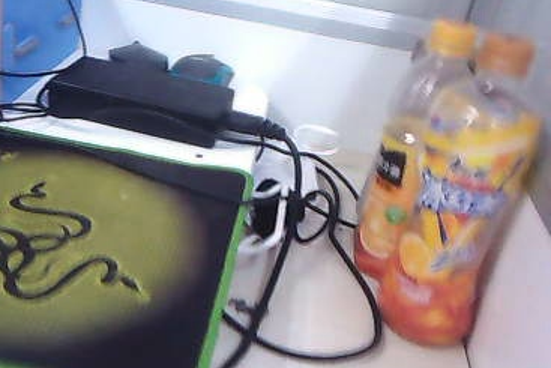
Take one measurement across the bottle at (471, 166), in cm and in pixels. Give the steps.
Real size ≈ 22.0 cm
Edges: (421, 343), (508, 37)
Size in the image = √((508 − 421)² + (343 − 37)²) = 318 px
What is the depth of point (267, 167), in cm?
60.6
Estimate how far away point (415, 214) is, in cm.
47.5
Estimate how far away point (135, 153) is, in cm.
55.7
